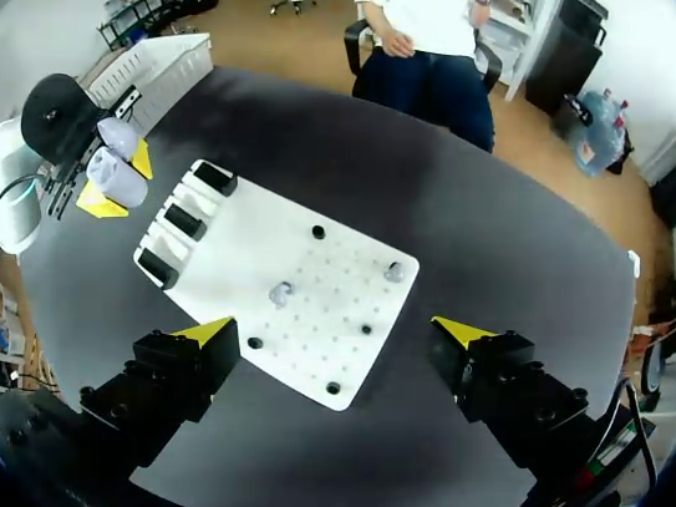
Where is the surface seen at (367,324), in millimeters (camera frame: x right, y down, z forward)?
(26, 63, 228)

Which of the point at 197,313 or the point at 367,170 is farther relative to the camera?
the point at 367,170

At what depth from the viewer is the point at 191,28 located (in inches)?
77.14

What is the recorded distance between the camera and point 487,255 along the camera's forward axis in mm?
246

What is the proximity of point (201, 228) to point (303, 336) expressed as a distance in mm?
145

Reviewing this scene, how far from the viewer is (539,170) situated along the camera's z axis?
1.10 meters

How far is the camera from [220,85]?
1.175ft

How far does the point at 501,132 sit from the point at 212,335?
64.80 inches

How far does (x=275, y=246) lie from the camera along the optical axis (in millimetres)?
255

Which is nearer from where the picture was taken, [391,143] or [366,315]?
[366,315]

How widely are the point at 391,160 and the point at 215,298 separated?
0.799 ft

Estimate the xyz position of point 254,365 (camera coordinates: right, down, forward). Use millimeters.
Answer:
(-79, 108, 227)

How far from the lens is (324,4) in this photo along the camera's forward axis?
184.3cm

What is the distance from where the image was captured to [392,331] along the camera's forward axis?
0.757 feet

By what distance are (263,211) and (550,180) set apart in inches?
61.19

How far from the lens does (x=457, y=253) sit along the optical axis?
24.9 cm

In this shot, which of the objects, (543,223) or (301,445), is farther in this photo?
(543,223)
